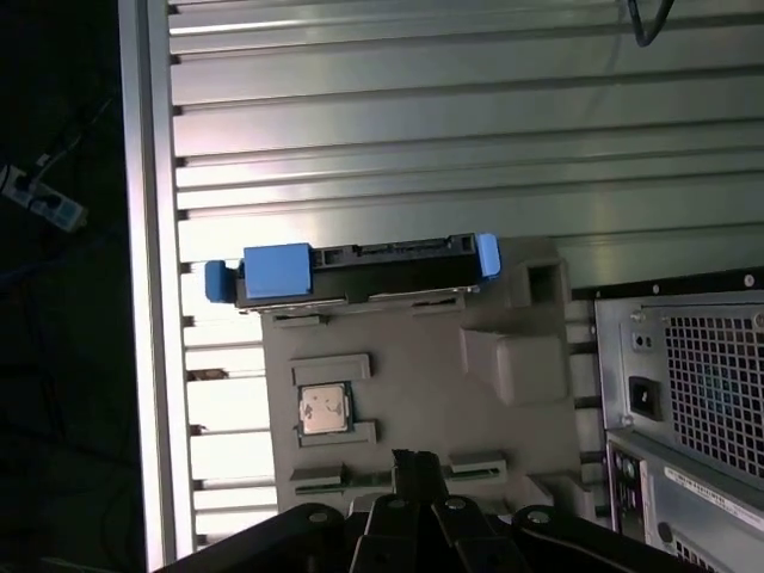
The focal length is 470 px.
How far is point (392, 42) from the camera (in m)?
0.355
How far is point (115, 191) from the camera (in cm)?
116.9
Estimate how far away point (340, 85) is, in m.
0.354
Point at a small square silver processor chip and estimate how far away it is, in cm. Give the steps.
Position in the image: (325, 405)
Edges: (300, 411), (348, 407)
Apparent span = √((348 - 300)² + (411 - 407)²) = 48 px
Real span ≈ 3.3 cm
Depth = focal length · real span / apparent span = 470 · 3.3 / 48 = 32.3 cm
